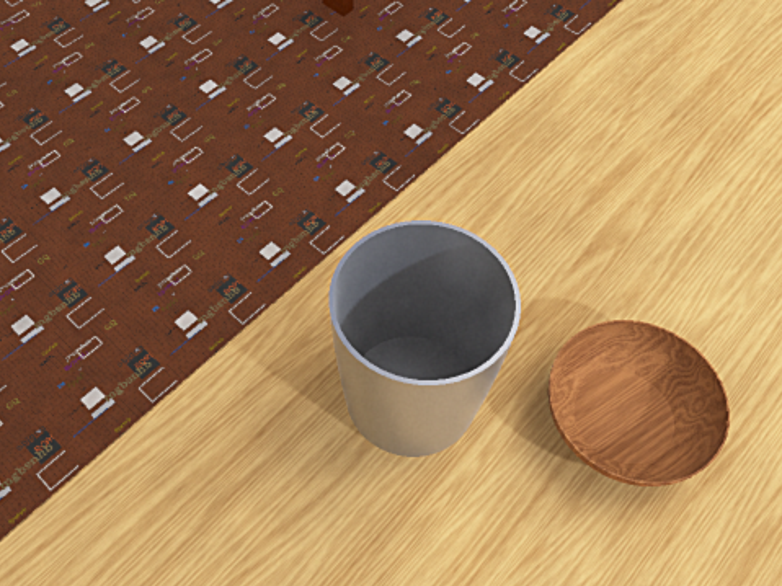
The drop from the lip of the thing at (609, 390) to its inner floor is 2.6 centimeters.
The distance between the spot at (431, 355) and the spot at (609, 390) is 10.1 centimeters.
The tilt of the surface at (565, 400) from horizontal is 39 deg.
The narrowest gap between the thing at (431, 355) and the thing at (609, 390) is 3.2 centimeters.
